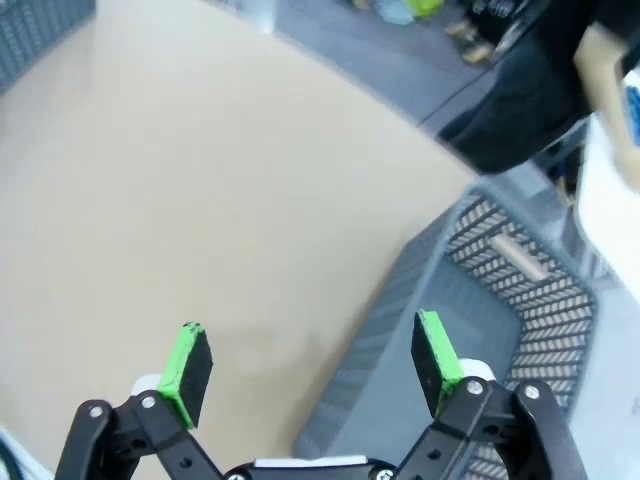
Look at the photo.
Camera distance of the spot at pixel (315, 210) (mm)?

About 406 mm.

Range to the spot at pixel (319, 451) (mm)?

About 246 mm.

Quick one: depth of the spot at pixel (218, 146) (mm)?

About 395 mm.

Estimate the camera's range to the spot at pixel (295, 19). I need it in mm.

About 1710 mm.

Range to the spot at pixel (64, 272) (mm)?

About 306 mm.

Looking at this photo, what's the depth of the spot at pixel (569, 103) (mm)?

About 723 mm.

Give me the range from the camera to the spot at pixel (395, 320). I need it in mm.

About 281 mm.

